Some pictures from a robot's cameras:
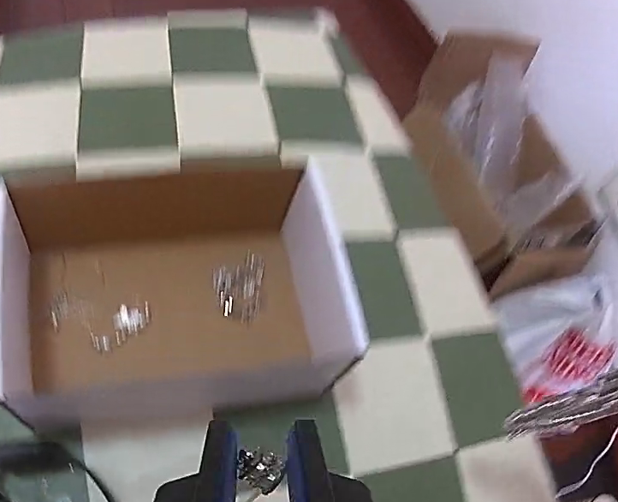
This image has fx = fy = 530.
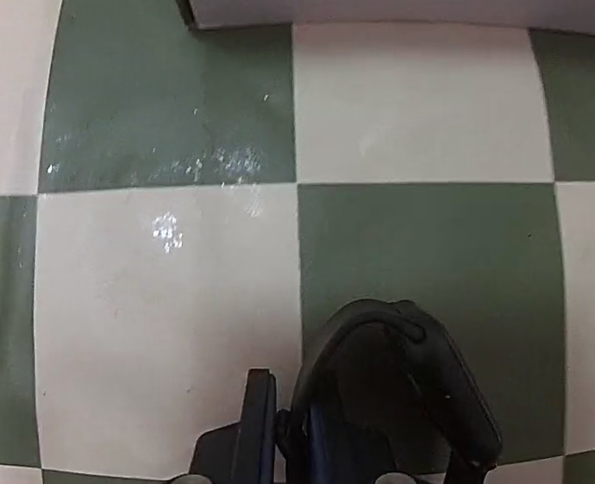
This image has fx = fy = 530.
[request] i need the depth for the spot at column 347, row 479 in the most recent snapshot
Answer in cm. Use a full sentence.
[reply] The depth of the spot at column 347, row 479 in the most recent snapshot is 8.5 cm.
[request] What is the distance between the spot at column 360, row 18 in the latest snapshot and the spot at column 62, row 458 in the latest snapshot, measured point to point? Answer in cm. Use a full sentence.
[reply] The segment joining the spot at column 360, row 18 in the latest snapshot and the spot at column 62, row 458 in the latest snapshot has a length of 15.7 cm.
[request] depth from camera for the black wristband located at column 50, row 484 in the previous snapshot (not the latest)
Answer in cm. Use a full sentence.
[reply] The black wristband located at column 50, row 484 in the previous snapshot (not the latest) has a depth from the camera of 24.4 cm.
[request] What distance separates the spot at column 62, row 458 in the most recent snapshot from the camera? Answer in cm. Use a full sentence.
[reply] The spot at column 62, row 458 in the most recent snapshot is at a depth of 13.4 cm.
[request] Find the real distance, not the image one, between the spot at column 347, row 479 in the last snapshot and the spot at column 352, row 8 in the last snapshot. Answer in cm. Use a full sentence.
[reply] Between the spot at column 347, row 479 in the last snapshot and the spot at column 352, row 8 in the last snapshot, the distance is 12.5 cm.
